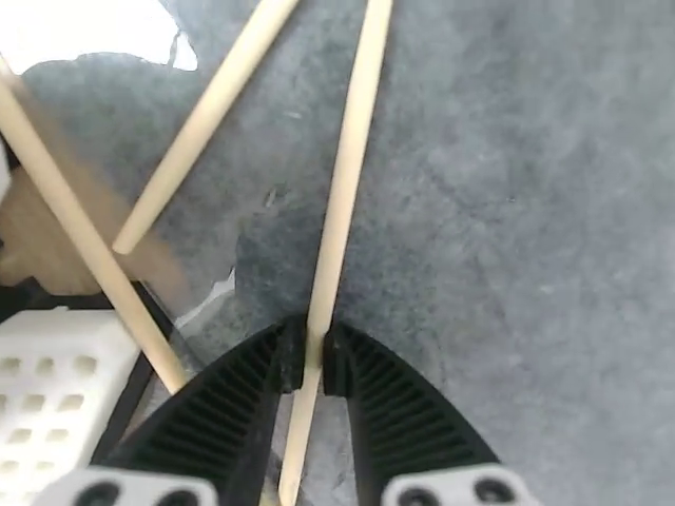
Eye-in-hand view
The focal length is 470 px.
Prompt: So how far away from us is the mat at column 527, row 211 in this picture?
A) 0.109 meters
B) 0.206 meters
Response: A)

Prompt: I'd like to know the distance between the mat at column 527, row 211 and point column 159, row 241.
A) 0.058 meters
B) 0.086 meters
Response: B)

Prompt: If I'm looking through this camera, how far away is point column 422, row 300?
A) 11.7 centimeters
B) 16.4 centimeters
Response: A)

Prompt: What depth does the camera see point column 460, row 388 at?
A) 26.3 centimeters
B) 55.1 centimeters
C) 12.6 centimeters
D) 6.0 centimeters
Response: C)

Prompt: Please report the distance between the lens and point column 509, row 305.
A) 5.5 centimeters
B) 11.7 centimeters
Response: B)

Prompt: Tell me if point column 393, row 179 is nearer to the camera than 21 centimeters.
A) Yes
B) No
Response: A)

